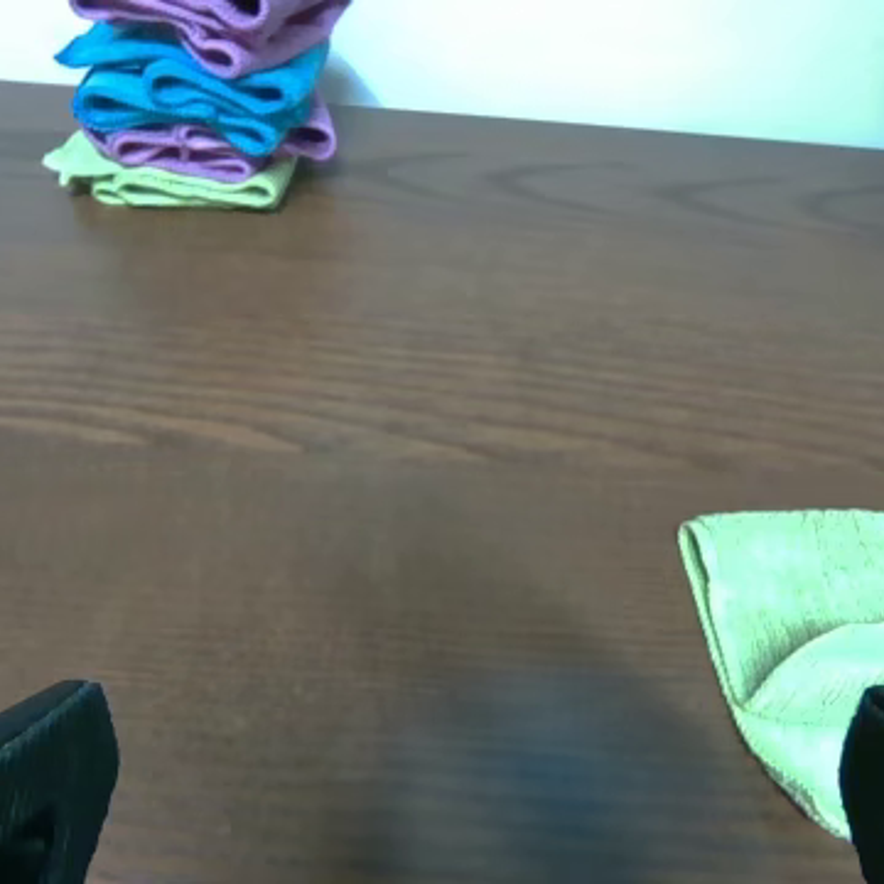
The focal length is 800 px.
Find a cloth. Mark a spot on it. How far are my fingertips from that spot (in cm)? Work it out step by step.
Where the fingertips would meet: pixel (464, 725), depth ≈ 9.5 cm
Cloth: pixel (126, 185), depth ≈ 43.6 cm
Ahead = object depth - fingertip depth = 43.6 - 9.5 = 34.1 cm
Right of the fingertips ≈ -18.9 cm
Down from the fingertips ≈ -17.6 cm
Straight-line distance = sqrt(ahead^2 + right^2 + down^2) = sqrt(34.1^2 + (-18.9)^2 + (-17.6)^2) = 42.8 cm
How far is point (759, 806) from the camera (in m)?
0.231
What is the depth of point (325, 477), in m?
0.312
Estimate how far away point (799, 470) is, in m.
0.337
